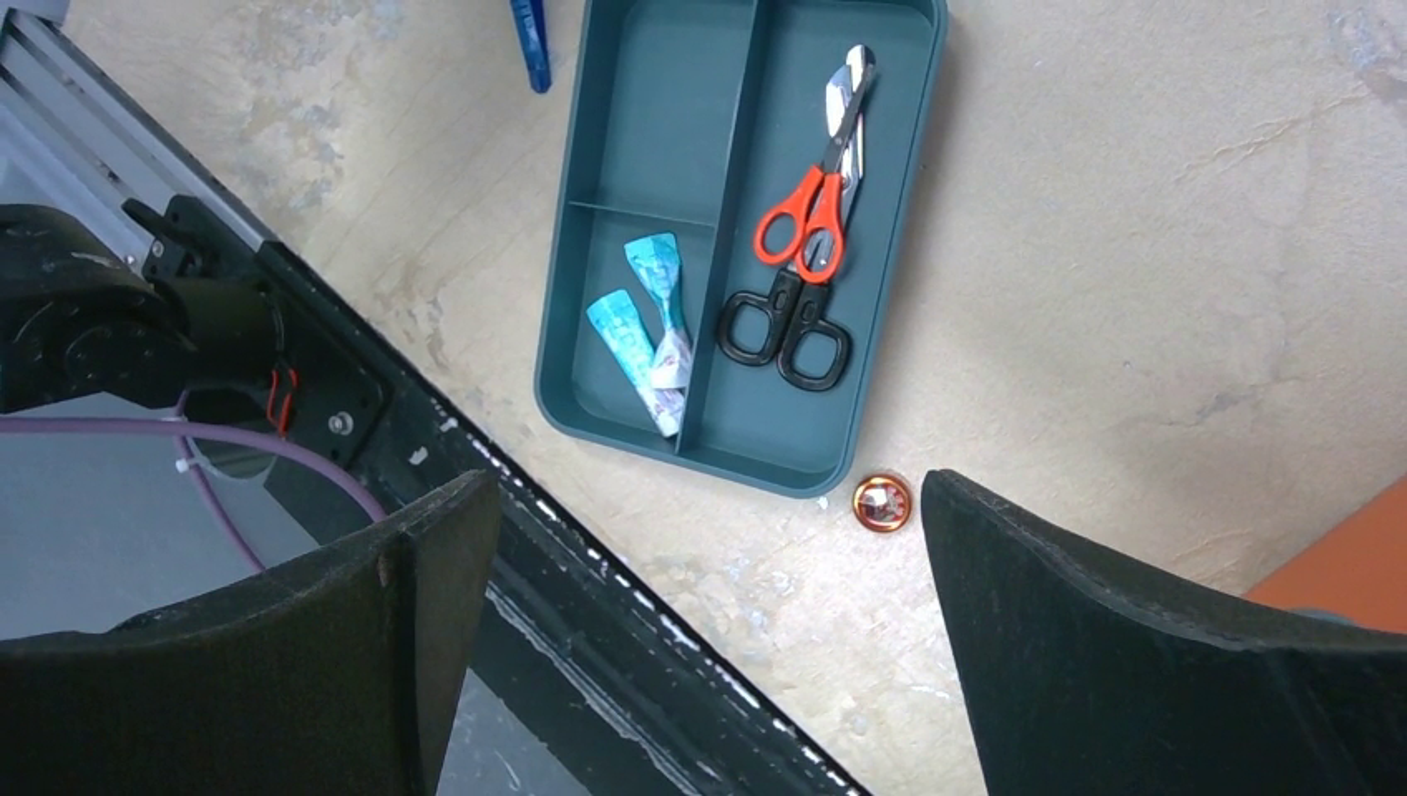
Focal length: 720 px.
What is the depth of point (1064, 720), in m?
0.090
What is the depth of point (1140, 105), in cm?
27.4
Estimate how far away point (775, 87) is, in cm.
31.8
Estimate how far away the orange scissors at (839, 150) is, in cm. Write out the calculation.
True span ≈ 8.5 cm
Endpoints: (791, 260), (874, 74)
Apparent span = √((874 - 791)² + (260 - 74)²) = 204 px
Distance from the camera = focal length × true span / apparent span = 720 × 8.5 / 204 = 30.0 cm
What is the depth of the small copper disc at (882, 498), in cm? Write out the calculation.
True span ≈ 2.6 cm
Endpoints: (882, 475), (882, 531)
Apparent span = 531 - 475 = 56 px
Distance from the camera = focal length × true span / apparent span = 720 × 2.6 / 56 = 33.4 cm
